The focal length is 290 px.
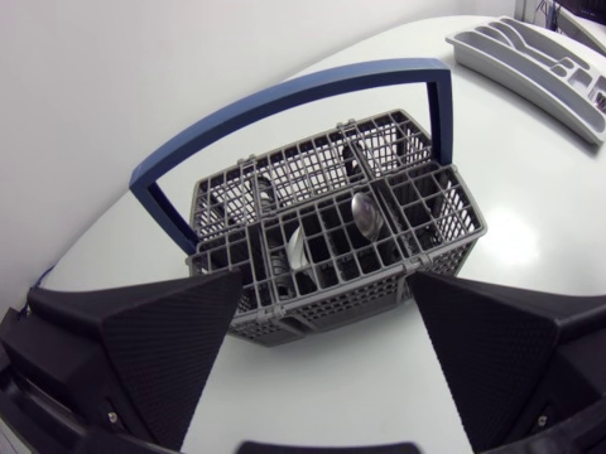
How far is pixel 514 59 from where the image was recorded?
0.365 metres

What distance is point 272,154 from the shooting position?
25.8 centimetres

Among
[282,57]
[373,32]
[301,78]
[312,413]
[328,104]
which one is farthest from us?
[373,32]

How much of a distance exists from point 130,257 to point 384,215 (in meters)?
0.412

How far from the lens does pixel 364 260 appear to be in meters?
0.191

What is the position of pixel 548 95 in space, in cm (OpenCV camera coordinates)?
(38.9, -20.5, 29.2)

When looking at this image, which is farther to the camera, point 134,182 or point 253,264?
point 253,264

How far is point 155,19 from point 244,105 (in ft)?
1.349

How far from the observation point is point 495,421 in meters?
0.047

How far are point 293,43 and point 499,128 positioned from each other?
1.447 ft

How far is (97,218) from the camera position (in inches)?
20.28

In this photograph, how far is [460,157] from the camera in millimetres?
338

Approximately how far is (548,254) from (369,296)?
23.0 cm

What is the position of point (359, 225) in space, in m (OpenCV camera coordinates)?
(0.035, -0.001, 0.174)

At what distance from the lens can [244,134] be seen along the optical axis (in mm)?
483

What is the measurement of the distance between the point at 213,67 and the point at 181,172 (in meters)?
0.209

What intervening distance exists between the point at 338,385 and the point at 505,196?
294 millimetres

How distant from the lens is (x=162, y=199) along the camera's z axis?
0.179 meters

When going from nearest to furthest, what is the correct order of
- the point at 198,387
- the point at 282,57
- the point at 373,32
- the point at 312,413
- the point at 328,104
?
the point at 198,387 → the point at 312,413 → the point at 328,104 → the point at 282,57 → the point at 373,32

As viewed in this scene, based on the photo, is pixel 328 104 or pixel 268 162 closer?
pixel 268 162

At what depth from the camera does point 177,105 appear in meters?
0.479

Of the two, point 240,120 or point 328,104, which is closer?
point 240,120

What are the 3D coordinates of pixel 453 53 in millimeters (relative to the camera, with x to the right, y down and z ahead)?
(319, -371, 468)
